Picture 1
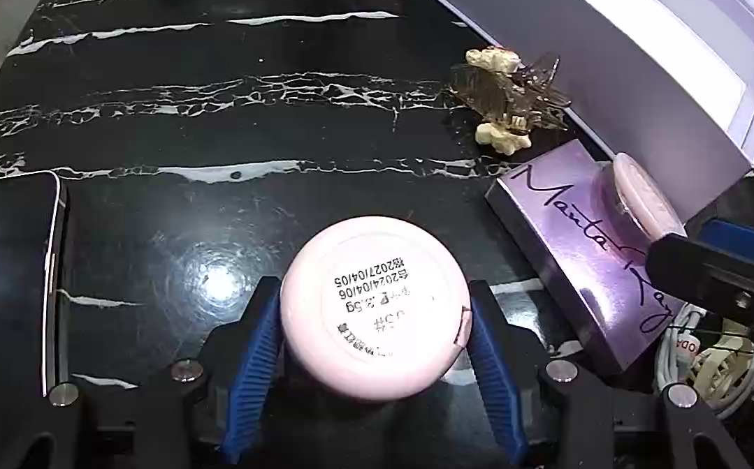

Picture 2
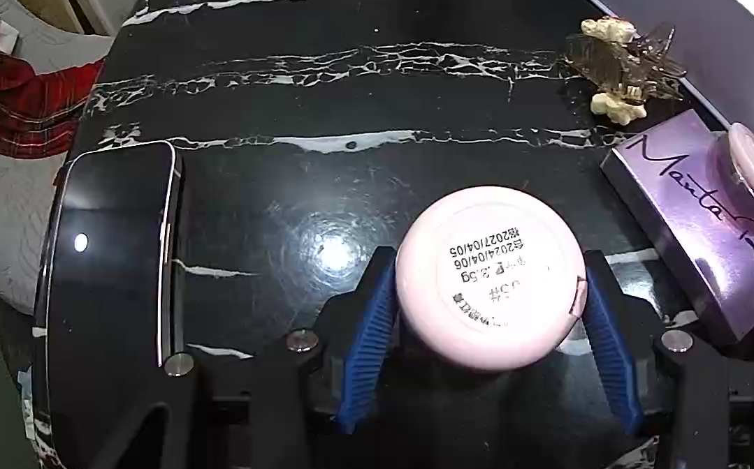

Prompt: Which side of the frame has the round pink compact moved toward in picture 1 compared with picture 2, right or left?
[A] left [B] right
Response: A

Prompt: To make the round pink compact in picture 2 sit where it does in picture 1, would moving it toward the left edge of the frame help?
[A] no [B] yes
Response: B

